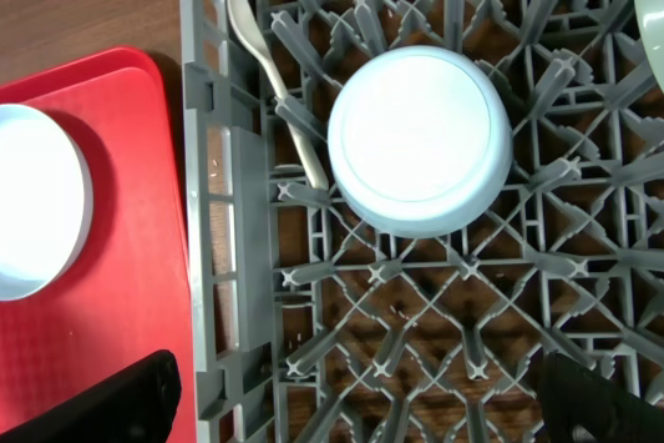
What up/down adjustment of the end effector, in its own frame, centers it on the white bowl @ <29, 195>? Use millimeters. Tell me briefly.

The gripper should go 66mm down.

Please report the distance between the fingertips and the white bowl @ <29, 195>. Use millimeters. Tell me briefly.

approx 440mm

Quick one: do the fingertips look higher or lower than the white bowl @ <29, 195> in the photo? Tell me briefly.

The fingertips are lower in the photo.

